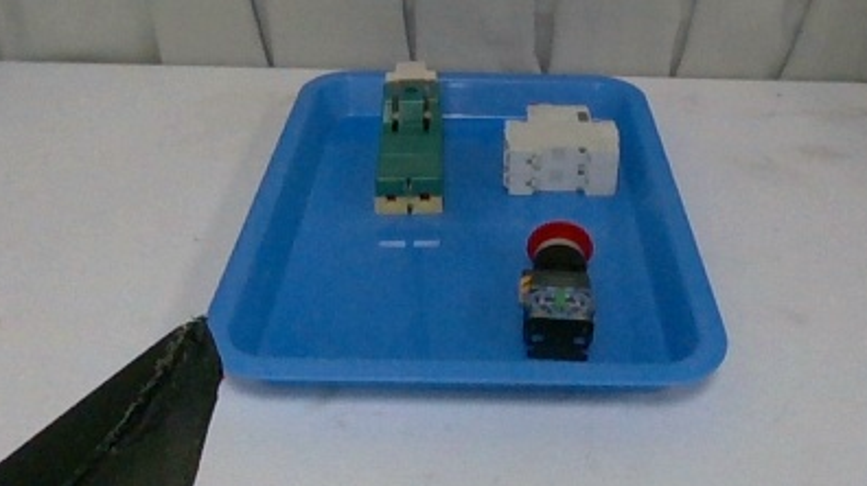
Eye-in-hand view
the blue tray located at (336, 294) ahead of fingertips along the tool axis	13 inches
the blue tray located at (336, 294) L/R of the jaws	left
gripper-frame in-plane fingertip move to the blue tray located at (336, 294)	left 4 inches and down 10 inches
